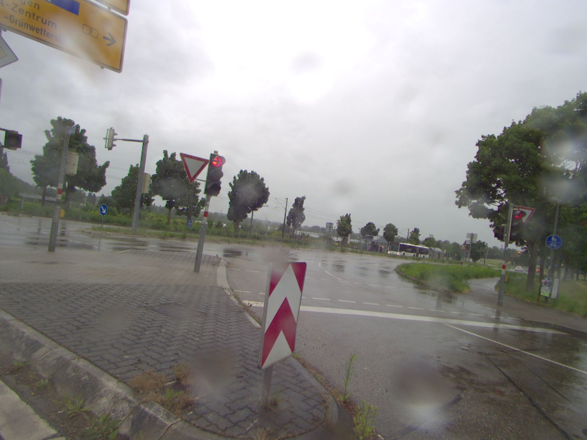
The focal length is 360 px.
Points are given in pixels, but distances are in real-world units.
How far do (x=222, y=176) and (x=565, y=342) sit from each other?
31.1 feet

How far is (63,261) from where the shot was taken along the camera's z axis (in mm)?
8973

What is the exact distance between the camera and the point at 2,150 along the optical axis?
285 inches

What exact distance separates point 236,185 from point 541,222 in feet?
126

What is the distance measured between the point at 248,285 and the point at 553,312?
11.5 meters

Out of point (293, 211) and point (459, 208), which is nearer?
point (459, 208)

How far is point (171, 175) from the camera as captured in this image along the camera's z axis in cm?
4309

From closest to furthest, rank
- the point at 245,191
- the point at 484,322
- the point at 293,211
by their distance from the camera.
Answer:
1. the point at 484,322
2. the point at 245,191
3. the point at 293,211

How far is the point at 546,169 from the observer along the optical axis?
613 inches

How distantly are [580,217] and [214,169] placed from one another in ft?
80.8

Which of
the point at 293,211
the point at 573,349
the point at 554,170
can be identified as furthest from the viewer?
the point at 293,211

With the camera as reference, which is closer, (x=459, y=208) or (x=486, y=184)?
(x=486, y=184)

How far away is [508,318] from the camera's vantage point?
10770 mm

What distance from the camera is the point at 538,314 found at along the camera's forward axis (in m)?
11.8

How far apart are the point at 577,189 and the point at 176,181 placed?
38.5m

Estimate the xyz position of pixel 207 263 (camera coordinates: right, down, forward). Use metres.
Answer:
(-2.96, 1.44, 12.58)

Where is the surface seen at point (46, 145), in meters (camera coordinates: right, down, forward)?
(-25.04, -7.31, 37.83)

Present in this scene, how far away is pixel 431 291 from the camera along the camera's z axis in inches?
637

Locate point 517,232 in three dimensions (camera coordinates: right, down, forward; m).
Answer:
(8.12, 0.43, 12.83)

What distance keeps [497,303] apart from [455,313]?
4.62 meters

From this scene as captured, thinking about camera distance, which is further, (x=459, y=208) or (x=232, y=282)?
(x=459, y=208)

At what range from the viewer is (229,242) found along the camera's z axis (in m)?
25.2

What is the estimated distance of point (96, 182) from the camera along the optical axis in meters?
39.2
